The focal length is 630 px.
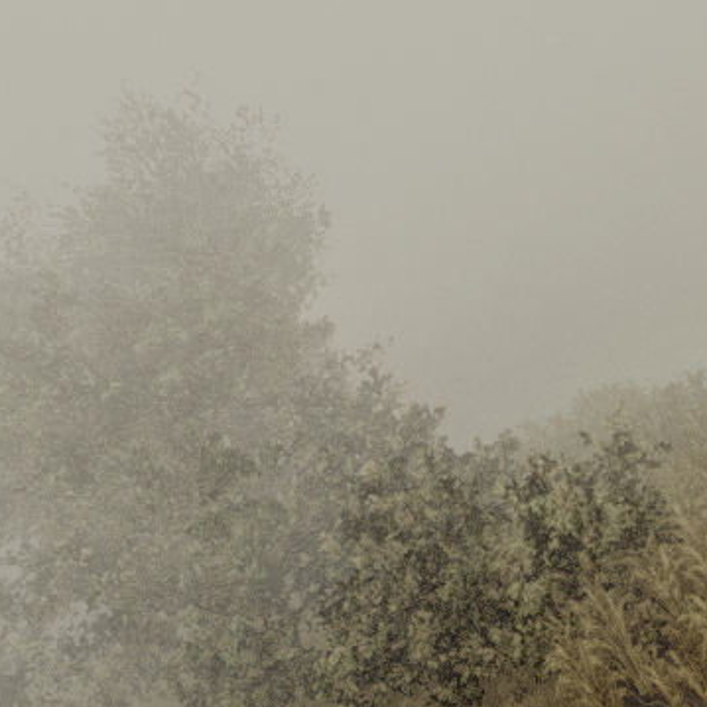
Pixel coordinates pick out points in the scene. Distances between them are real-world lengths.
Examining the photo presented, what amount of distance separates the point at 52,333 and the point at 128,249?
512 cm

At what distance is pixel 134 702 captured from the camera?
2311 cm

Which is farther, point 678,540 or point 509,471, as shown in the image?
point 509,471

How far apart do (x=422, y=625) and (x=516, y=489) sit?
289cm

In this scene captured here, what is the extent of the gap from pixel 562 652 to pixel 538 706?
164 cm

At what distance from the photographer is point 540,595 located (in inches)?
381

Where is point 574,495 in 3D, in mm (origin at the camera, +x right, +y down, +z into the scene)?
(3677, 2372, 10067)

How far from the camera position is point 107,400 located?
14.3 meters

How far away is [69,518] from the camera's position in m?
18.4

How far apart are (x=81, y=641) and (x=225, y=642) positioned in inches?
275

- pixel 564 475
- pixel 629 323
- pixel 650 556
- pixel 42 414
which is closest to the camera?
pixel 650 556

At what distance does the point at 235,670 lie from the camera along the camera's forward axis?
15.9 metres

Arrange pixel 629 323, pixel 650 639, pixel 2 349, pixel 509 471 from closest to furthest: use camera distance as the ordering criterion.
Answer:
pixel 650 639
pixel 2 349
pixel 509 471
pixel 629 323

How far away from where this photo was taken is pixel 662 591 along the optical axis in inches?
375

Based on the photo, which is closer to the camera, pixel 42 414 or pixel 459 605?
pixel 459 605

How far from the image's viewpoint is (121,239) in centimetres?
1850

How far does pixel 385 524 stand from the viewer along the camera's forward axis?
1098cm

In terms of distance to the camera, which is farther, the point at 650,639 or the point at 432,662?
the point at 432,662

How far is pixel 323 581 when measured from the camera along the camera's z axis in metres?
17.0

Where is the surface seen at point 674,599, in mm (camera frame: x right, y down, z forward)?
(5115, 3929, 9457)

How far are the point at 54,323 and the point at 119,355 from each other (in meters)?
1.54

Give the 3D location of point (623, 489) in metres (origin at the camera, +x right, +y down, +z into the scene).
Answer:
(5.57, 2.82, 12.42)

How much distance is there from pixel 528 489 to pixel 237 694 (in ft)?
27.4
